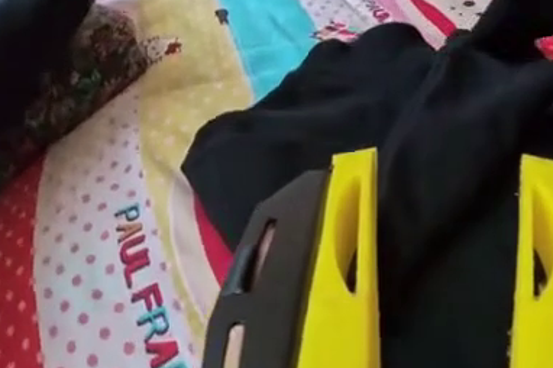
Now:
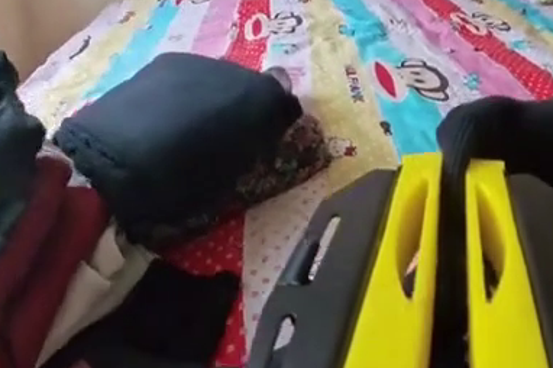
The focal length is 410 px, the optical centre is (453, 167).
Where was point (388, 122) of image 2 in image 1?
[226, 9]
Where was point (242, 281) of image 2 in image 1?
[34, 245]
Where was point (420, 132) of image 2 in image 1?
[267, 17]
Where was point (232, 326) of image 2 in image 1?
[25, 308]
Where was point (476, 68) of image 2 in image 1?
out of view
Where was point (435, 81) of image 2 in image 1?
out of view
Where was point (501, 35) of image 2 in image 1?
out of view
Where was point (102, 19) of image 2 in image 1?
out of view
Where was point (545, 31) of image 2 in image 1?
out of view
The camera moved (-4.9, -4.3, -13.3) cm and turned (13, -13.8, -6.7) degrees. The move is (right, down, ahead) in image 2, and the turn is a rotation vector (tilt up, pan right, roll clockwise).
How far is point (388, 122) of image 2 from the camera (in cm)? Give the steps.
Same point in image 1: (226, 9)
Lens distortion: too large to triangulate
Depth ~ 74.0 cm
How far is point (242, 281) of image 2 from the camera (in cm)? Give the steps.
Same point in image 1: (34, 245)
Lens distortion: too large to triangulate
Depth ~ 42.2 cm
